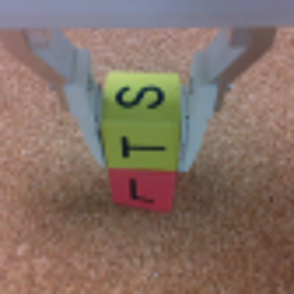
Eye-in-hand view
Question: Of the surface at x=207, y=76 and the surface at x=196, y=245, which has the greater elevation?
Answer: the surface at x=207, y=76

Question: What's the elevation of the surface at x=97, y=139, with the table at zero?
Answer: 2.0 in

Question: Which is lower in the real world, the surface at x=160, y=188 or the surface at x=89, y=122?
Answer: the surface at x=160, y=188

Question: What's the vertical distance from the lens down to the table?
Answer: 7.1 in

